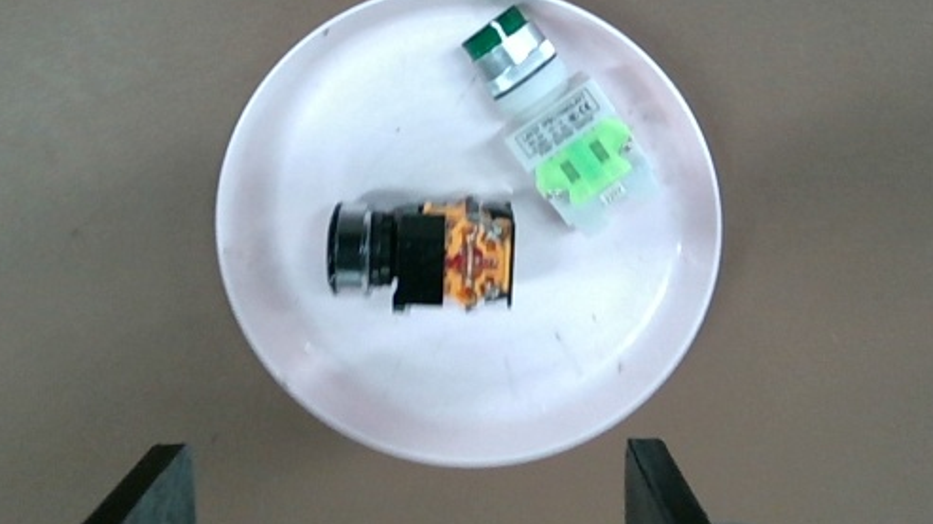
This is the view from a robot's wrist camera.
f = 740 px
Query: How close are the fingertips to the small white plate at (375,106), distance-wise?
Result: 14.5 cm
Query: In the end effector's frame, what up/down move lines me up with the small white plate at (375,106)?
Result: up by 8.0 cm
